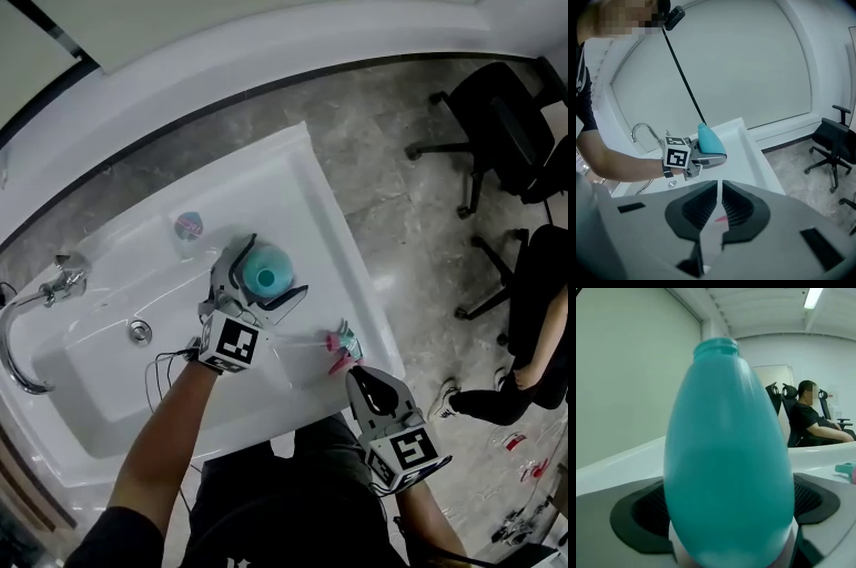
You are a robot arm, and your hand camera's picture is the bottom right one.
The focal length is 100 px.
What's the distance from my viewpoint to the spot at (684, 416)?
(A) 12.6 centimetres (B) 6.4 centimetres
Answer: B
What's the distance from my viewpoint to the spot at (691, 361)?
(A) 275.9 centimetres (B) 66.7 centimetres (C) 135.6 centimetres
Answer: C
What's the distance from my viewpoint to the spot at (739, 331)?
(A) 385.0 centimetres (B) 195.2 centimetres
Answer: B
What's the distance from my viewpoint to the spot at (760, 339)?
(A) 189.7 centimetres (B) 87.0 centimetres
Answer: A
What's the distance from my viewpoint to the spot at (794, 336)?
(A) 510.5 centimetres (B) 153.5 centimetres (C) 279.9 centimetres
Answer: B
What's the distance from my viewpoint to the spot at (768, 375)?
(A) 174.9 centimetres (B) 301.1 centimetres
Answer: A
